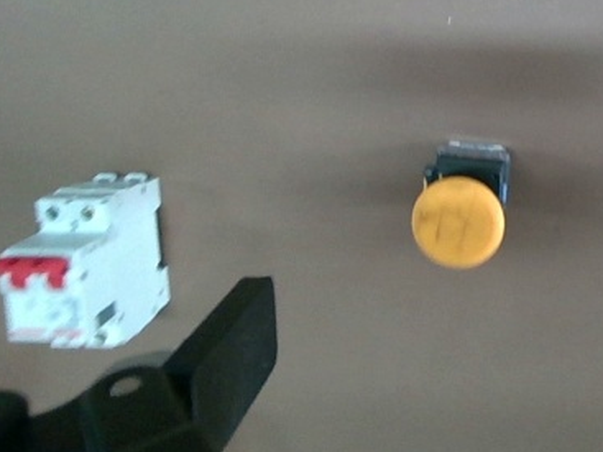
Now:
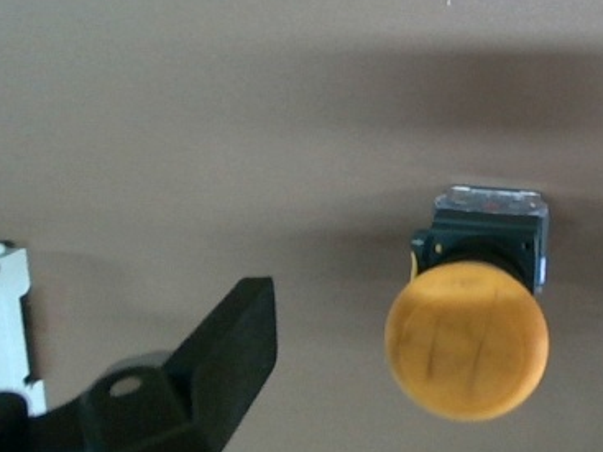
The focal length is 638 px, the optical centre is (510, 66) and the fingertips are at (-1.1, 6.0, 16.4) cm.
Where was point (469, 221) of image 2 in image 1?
[459, 161]
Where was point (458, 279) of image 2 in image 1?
[454, 186]
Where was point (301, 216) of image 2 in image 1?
[346, 159]
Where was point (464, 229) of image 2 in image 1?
[456, 165]
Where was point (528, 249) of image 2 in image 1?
[496, 178]
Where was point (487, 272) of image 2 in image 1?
[470, 182]
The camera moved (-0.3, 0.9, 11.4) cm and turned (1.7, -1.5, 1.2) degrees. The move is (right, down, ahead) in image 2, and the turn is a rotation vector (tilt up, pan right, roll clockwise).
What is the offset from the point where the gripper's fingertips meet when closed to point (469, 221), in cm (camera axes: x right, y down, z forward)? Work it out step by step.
In image 1: (459, 161)
Lens distortion: small
Corrected for the turn = (459, 161) rotated by (-1.7, 1.5, -1.2) degrees = (478, 181)
Disparity in y = 181 - 221 = -40 px
Pixels from centre = 181 - 66 = 115 px
Depth = (focal length * move down - pixels from centre * move ahead) / disparity = (638 * 0.9 - 115 * 11.4) / (-40) = (574.2 - 1311) / (-40) = -736.8 / (-40) = 18.4 cm
Right of the camera = (x - centre x) * depth / focal length = (469 - 510) * 18.4 / 638 = -1.2 cm
Down from the camera = (y - centre y) * depth / focal length = (221 - 66) * 18.4 / 638 = 4.5 cm
From the fingertips = (right, down, depth) - fingertips = (-1.2, 4.5, 18.4) - (-1.1, 6.0, 16.4) = (-0.1, -1.5, 2.0) cm
Between the fingers? no
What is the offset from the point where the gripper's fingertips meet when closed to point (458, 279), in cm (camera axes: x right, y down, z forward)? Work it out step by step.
In image 1: (454, 186)
Lens distortion: small
Corrected for the turn = (454, 186) rotated by (-1.7, 1.5, -1.2) degrees = (473, 206)
Disparity in y = 206 - 279 = -73 px
Pixels from centre = 206 - 66 = 140 px
Depth = (focal length * move down - pixels from centre * move ahead) / disparity = (638 * 0.9 - 140 * 11.4) / (-73) = (574.2 - 1596) / (-73) = -1021.8 / (-73) = 14.0 cm
Right of the camera = (x - centre x) * depth / focal length = (458 - 510) * 14.0 / 638 = -1.1 cm
Down from the camera = (y - centre y) * depth / focal length = (279 - 66) * 14.0 / 638 = 4.7 cm
From the fingertips = (right, down, depth) - fingertips = (-1.1, 4.7, 14.0) - (-1.1, 6.0, 16.4) = (0.0, -1.3, -2.4) cm
Between the fingers? maybe
